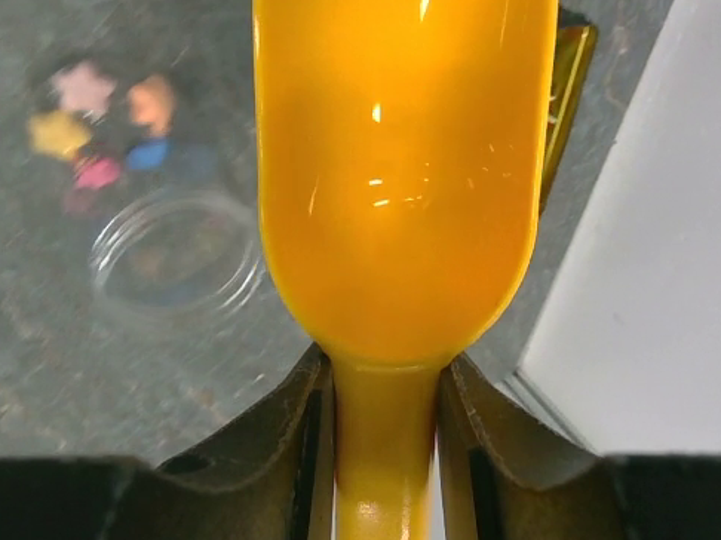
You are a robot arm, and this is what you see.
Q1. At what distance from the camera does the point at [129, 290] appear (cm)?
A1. Maybe 37.6cm.

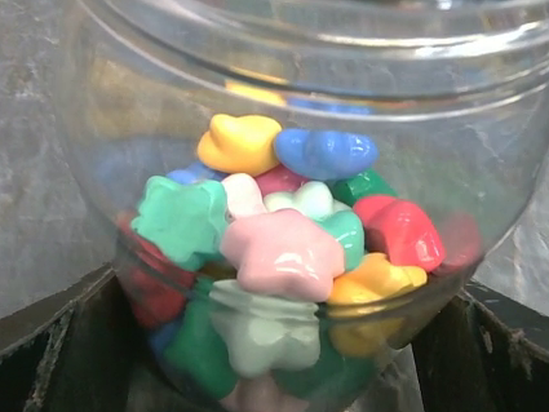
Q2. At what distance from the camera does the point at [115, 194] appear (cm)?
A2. Maybe 16.6cm.

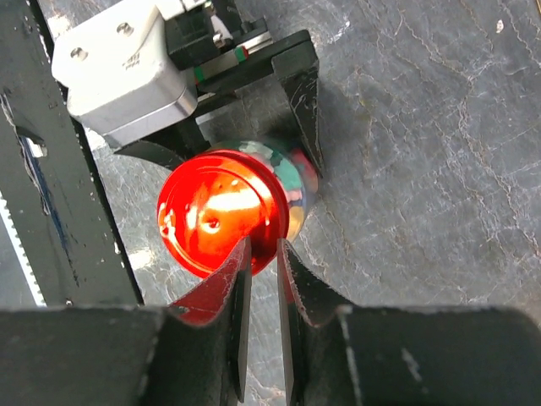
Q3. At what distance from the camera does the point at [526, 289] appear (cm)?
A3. Maybe 24.9cm.

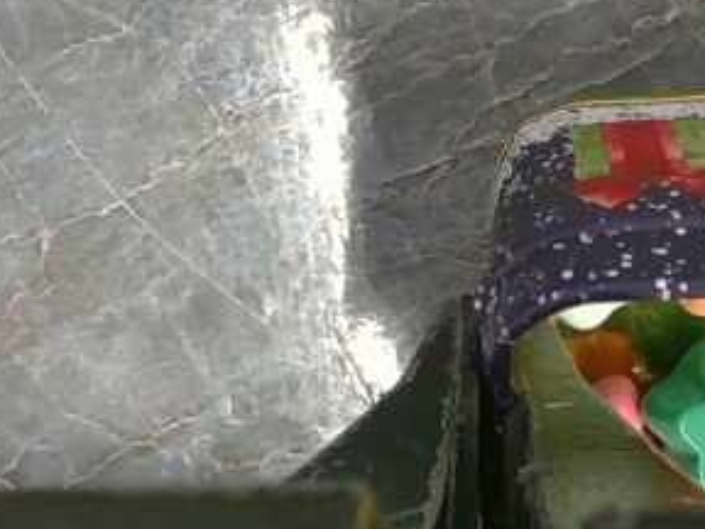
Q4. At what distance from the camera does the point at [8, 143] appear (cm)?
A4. Maybe 17.4cm.

